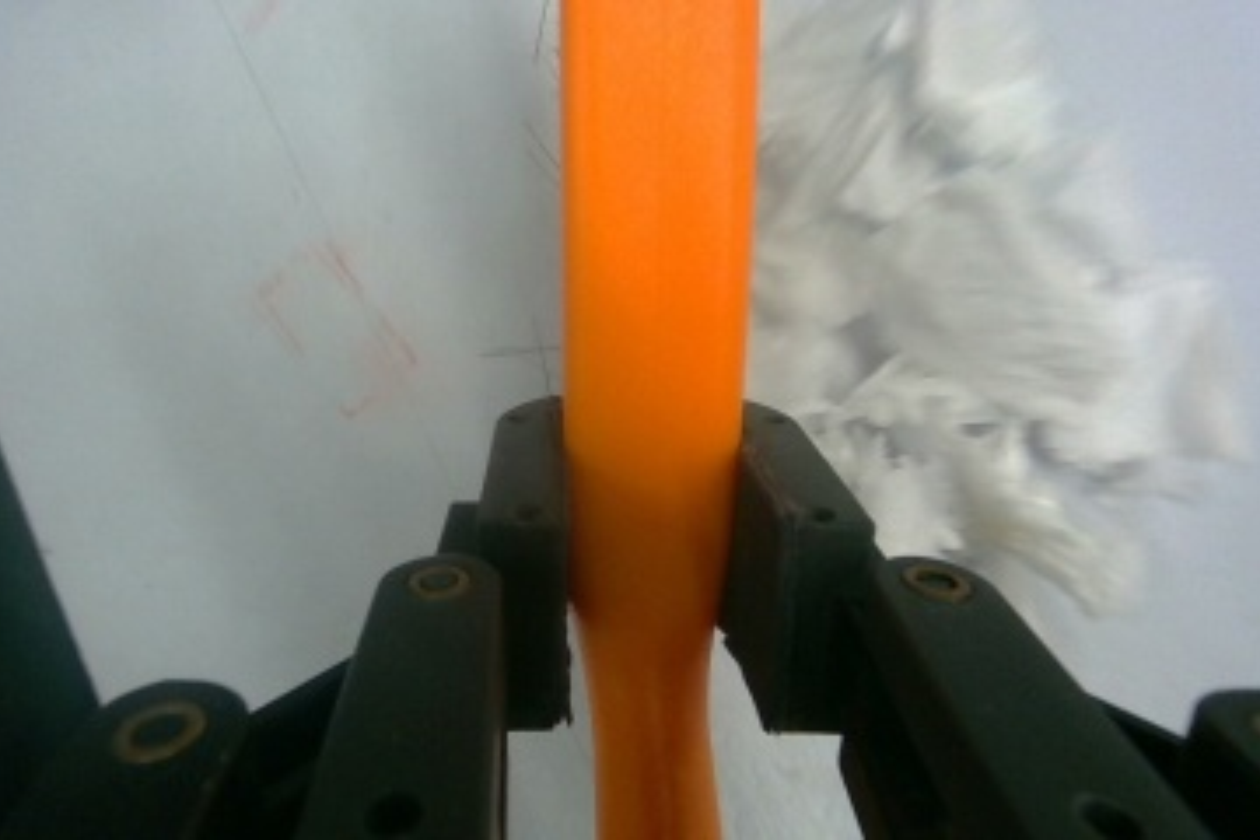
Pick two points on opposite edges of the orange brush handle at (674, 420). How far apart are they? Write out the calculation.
True size ≈ 2.0 cm
Edges: (568, 420), (740, 420)
Size in pixels = 740 - 568 = 172 px
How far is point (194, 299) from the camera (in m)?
0.205
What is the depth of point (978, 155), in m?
0.189
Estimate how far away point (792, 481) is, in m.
0.083
